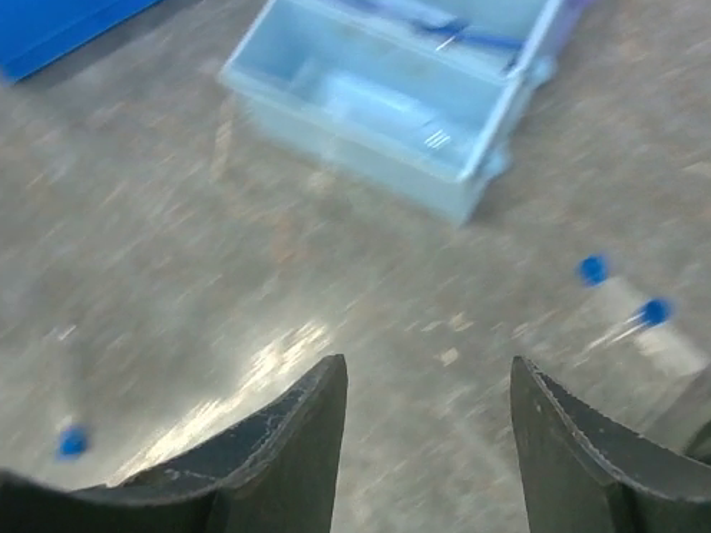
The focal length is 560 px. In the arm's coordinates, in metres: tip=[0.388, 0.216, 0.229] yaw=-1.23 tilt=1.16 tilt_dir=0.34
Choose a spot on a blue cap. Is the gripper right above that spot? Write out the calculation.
Blue cap: at (592, 268)
Spot straight below the gripper: (431, 428)
Offset right in the picture ~ 0.110 m
Offset up in the picture ~ 0.103 m
Picture right, in the arm's axes = (cos(yaw), sin(yaw)) = (cos(-1.23), sin(-1.23)) = (0.334, -0.942)
Picture up, in the arm's axes = (-sin(yaw), cos(yaw)) = (0.942, 0.334)
Move = offset right * picture right + offset up * picture up = 0.110 * (0.334, -0.942) + 0.103 * (0.942, 0.334) = (0.134, -0.069) m
New position = tip + move = (0.388, 0.216) + (0.134, -0.069) = (0.522, 0.147) m
Distance to move = sqrt(0.134**2 + (-0.069)**2) = 0.151 m
Lined up (within 0.02 m)? 0.151 >= 0.02, so no
